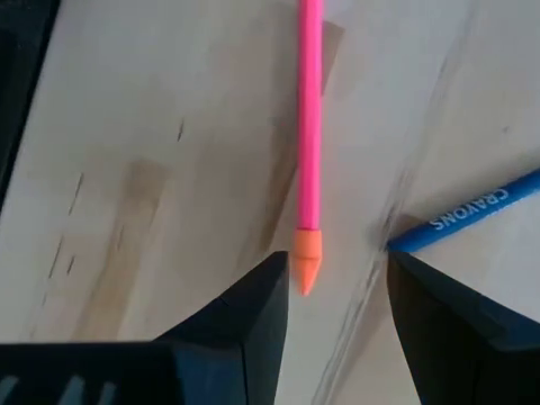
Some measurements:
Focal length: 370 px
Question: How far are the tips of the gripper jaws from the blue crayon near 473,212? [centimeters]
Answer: 6.6 cm

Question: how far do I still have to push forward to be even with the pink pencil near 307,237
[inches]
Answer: 1.1 in

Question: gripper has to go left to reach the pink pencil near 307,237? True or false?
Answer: true

